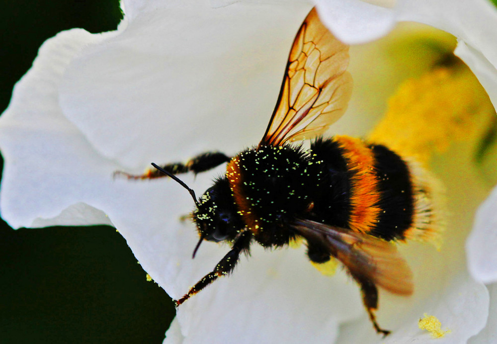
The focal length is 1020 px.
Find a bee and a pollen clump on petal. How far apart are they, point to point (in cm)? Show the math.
Bee: pixel (314, 183), depth ≈ 7.0 cm
Pollen clump on petal: pixel (432, 326), depth ≈ 6.8 cm
Offset across the image ≈ 1.2 cm
Depth offset = 7.0 − 6.8 = 0.2 cm
Straight-line distance = √(offset across the image² + depth offset²) = √(1.2² + 0.2²) = 1.2 cm
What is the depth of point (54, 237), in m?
0.083
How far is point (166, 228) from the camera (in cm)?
7.4
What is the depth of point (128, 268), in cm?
8.4
